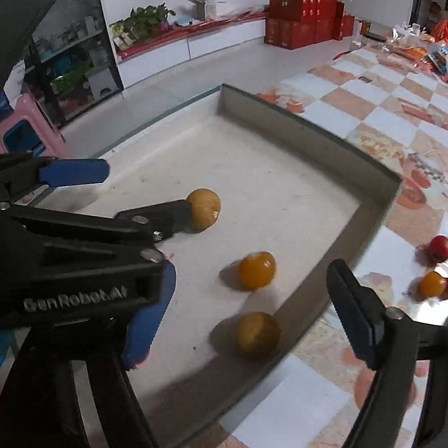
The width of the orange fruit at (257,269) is two centimetres.
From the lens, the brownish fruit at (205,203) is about sixteen centimetres away.
